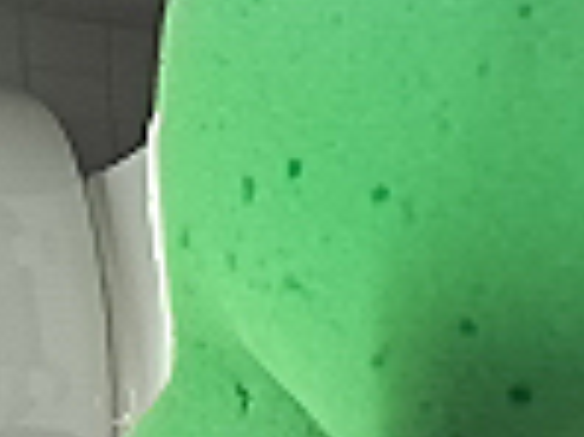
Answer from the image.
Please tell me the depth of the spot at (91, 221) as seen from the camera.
about 13.6 inches

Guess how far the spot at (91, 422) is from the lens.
about 13.2 inches

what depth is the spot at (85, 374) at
about 13.2 inches

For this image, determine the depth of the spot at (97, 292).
about 13.5 inches

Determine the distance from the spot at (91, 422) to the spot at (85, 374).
about 1.2 inches

